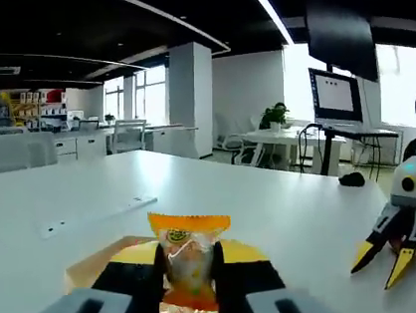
Prompt: What is the distance between the camera and the wrapped marshmallow seen at x=189, y=257? Reply in plain English.
Response: Measured from the camera, the wrapped marshmallow seen at x=189, y=257 is 0.097 metres away.

Prompt: What is the distance between the camera and the bowl seen at x=89, y=272? Reply in plain English.
Response: Measured from the camera, the bowl seen at x=89, y=272 is 0.203 metres away.

Prompt: What is the distance between the camera and the point at x=156, y=247? Reply in plain English.
Response: Measured from the camera, the point at x=156, y=247 is 0.099 metres away.

Prompt: What is the distance between the camera and the point at x=274, y=121? Reply in plain English.
Response: Measured from the camera, the point at x=274, y=121 is 2.898 metres away.

Prompt: What is the distance between the camera and the point at x=141, y=115? Reply in plain English.
Response: Measured from the camera, the point at x=141, y=115 is 5.465 metres away.

Prompt: What is the distance between the camera and the point at x=210, y=198? Reply in plain English.
Response: Measured from the camera, the point at x=210, y=198 is 0.522 metres away.

